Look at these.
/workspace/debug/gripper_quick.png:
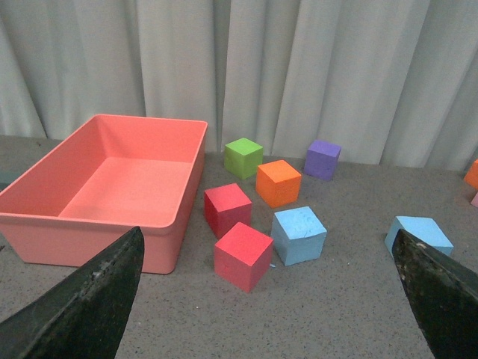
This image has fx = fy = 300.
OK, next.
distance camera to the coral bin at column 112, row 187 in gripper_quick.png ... 589 mm.
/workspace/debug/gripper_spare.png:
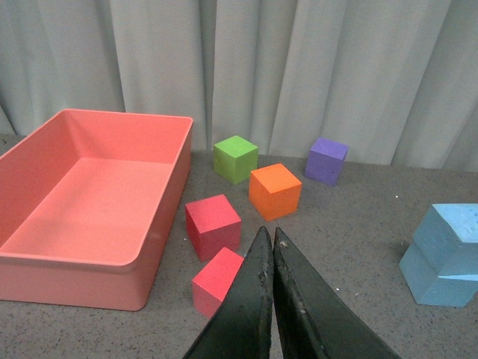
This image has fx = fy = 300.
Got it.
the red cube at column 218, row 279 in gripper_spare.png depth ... 322 mm.
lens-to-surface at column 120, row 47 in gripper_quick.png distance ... 635 mm.
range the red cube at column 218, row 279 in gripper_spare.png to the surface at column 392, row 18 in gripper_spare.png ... 491 mm.
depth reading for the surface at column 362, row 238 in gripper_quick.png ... 509 mm.
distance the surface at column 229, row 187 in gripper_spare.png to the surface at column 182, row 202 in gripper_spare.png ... 92 mm.
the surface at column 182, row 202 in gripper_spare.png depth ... 512 mm.
